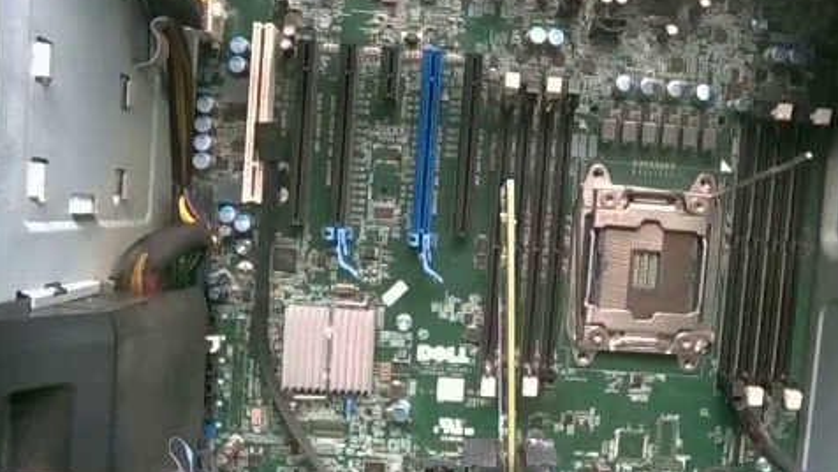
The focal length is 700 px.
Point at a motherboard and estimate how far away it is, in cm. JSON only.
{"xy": [645, 110], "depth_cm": 35.3}
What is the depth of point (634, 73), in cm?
35.3
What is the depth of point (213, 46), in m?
0.338
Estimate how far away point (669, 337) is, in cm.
35.8
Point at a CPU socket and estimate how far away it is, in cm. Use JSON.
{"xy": [645, 242], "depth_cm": 35.5}
